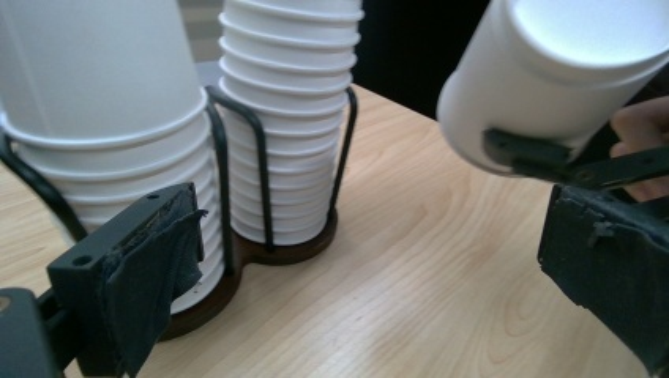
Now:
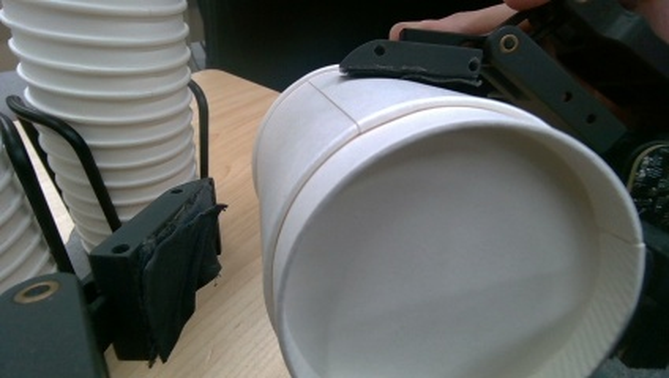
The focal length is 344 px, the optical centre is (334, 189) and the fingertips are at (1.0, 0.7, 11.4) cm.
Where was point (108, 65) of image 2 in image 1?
[294, 63]
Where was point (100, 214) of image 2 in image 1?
[257, 196]
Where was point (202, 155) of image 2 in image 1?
[343, 153]
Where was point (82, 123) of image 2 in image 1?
[264, 112]
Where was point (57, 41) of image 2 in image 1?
[261, 41]
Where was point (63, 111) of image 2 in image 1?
[252, 100]
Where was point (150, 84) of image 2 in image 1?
[322, 83]
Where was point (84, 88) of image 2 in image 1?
[272, 83]
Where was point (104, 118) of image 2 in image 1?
[282, 110]
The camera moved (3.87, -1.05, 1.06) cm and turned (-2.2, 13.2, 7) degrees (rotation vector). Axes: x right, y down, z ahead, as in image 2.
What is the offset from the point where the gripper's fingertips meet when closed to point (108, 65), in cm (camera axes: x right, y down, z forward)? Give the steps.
In image 1: (294, 63)
Lens distortion: small
Without the rotation = (294, 63) rotated by (2.2, -13.2, -7) degrees = (191, 51)
Disparity in x = 191 - 108 = 83 px
Pixels from centre = 191 - 334 = -143 px
Depth = (focal length * move right - pixels from centre * move ahead) / disparity = (344 * 3.87 - (-143) * 1.06) / 83 = (1331.28 - (-151.58)) / 83 = 1482.86 / 83 = 17.9 cm
Right of the camera = (x - centre x) * depth / focal length = (108 - 334) * 17.9 / 344 = -11.8 cm
Down from the camera = (y - centre y) * depth / focal length = (65 - 189) * 17.9 / 344 = -6.5 cm
Offset = (right, down, depth) - fingertips = (-11.8, -6.5, 17.9) - (1.0, 0.7, 11.4) = (-12.8, -7.2, 6.5) cm
Between the fingers? no
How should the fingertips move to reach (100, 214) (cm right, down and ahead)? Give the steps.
In image 1: (257, 196)
Lens distortion: small
Without the rotation = (257, 196) rotated by (2.2, -13.2, -7) degrees = (169, 198)
Disparity in x = 169 - 100 = 69 px
Pixels from centre = 169 - 334 = -165 px
Depth = (focal length * move right - pixels from centre * move ahead) / disparity = (344 * 3.87 - (-165) * 1.06) / 69 = (1331.28 - (-174.9)) / 69 = 1506.18 / 69 = 21.8 cm
Right of the camera: about -15.0 cm
Down from the camera: about 1.7 cm
Offset = (right, down, depth) - fingertips = (-15.0, 1.7, 21.8) - (1.0, 0.7, 11.4) = (-16.0, 1.0, 10.4) cm
Between the fingers? no
